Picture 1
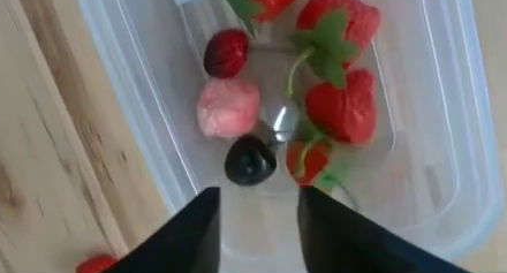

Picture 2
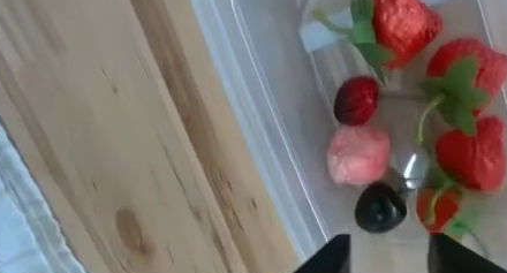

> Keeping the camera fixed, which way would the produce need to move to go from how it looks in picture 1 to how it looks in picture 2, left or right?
Right
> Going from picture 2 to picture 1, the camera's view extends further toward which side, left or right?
Right
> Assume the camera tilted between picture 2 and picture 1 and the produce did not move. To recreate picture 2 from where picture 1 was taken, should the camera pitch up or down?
Up
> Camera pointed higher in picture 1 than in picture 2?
No
